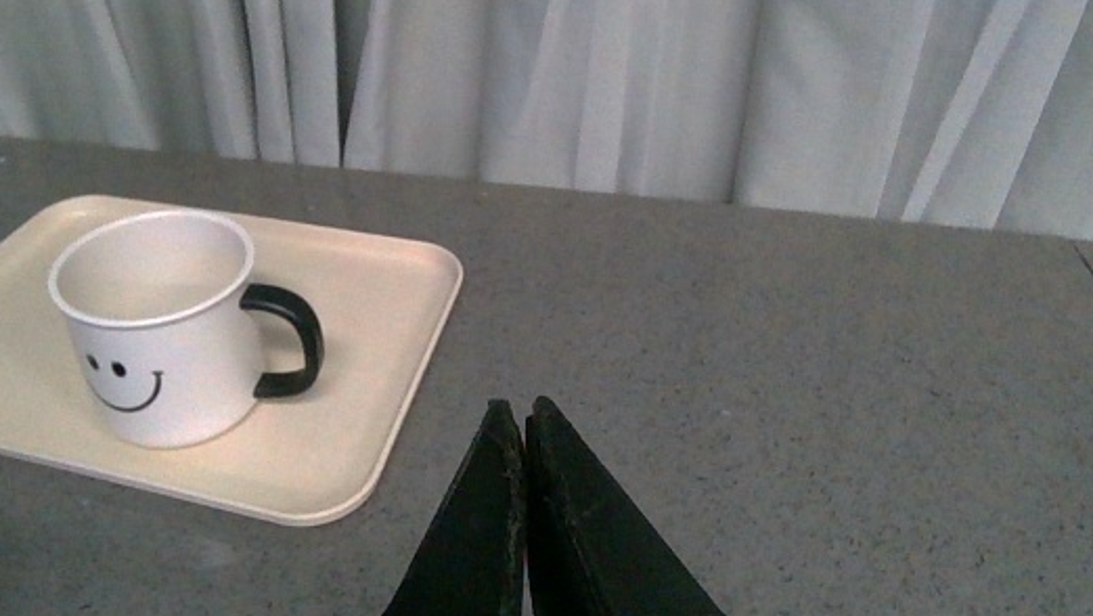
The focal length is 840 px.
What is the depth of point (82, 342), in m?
0.376
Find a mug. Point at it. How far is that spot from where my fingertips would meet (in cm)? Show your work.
Where the fingertips would meet: pixel (520, 423), depth ≈ 10.0 cm
Mug: pixel (153, 290), depth ≈ 44.2 cm
Ahead = object depth − fingertip depth = 44.2 − 10.0 = 34.2 cm
Right of the fingertips ≈ -16.8 cm
Down from the fingertips ≈ 0.6 cm
Total distance = √(ahead² + right² + down²) = √(34.2² + (-16.8)² + 0.6²) = 38.1 cm
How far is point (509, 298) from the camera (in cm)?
52.6
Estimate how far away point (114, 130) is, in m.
0.707
